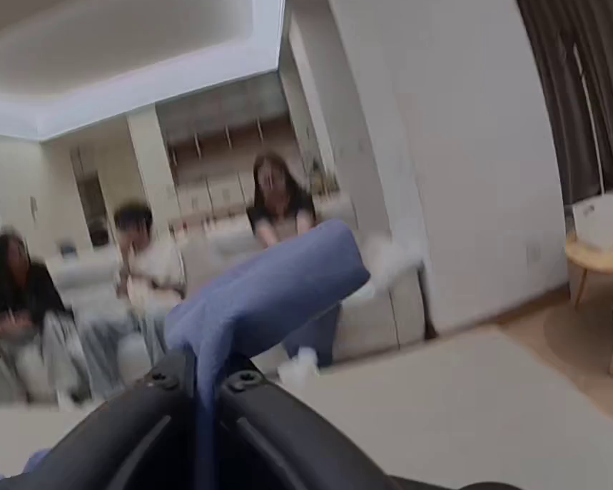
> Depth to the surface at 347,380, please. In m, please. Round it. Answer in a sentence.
The distance between the lens and the surface at 347,380 is 1.07 meters.
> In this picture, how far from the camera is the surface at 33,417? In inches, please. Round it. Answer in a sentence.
The camera sees the surface at 33,417 at a depth of 41 inches.
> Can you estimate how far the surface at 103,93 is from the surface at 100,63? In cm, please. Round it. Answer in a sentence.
The 3D distance between the surface at 100,63 and the surface at 103,93 comes to 106 centimeters.
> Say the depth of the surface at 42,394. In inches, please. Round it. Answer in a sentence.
The camera is separated from the surface at 42,394 by 77 inches.
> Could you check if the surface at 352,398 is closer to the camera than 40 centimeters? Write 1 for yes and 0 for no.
0
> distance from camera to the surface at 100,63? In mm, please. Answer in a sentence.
From where the picture was taken, the surface at 100,63 is about 4010 millimeters away.
